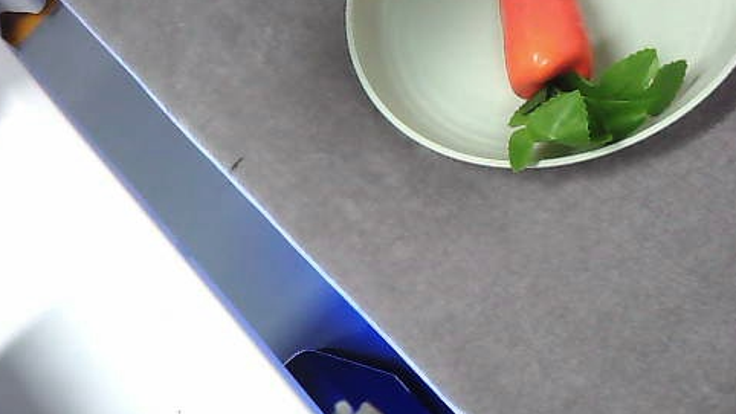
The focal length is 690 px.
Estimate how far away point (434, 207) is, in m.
0.348
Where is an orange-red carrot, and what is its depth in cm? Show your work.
Location: (545, 43)
Edge pixels: (501, 14), (577, 6)
Apparent size = sqrt((577 - 501)**2 + (14 - 6)**2) = 76 px
Real size ~ 3.4 cm
Depth = focal length * real size / apparent size = 690 * 3.4 / 76 = 30.9 cm
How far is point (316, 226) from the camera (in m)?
0.364
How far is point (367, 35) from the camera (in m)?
0.367
